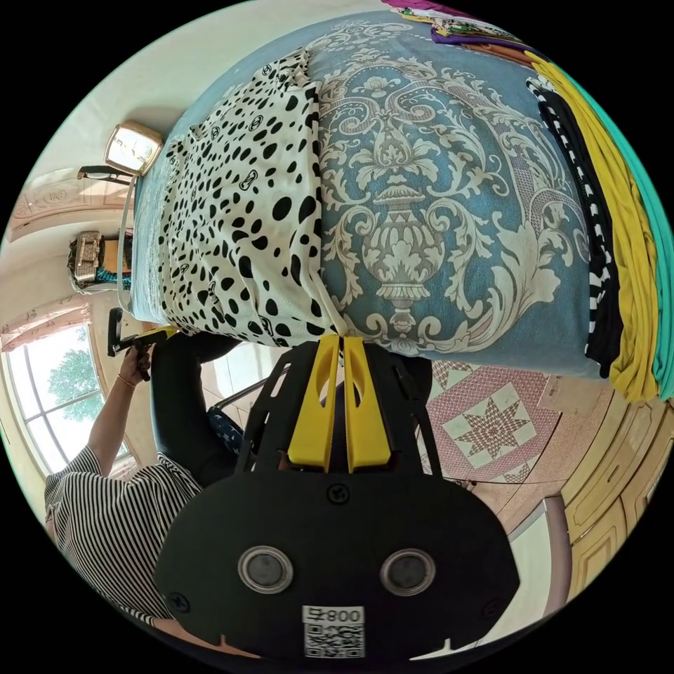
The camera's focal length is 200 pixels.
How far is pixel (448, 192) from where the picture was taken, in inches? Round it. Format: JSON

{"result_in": 6}

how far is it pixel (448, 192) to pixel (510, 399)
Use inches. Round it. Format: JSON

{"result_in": 39}

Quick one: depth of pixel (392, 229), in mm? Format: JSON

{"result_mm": 196}

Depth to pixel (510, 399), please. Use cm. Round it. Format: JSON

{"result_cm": 70}

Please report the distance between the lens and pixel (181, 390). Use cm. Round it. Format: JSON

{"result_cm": 53}

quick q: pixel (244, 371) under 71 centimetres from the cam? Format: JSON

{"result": false}

